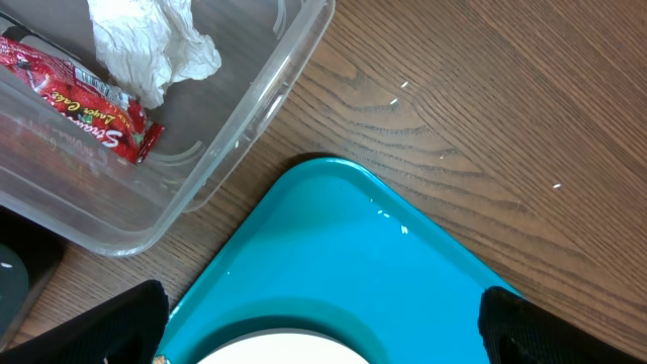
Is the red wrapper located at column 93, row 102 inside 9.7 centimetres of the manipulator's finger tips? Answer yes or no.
No
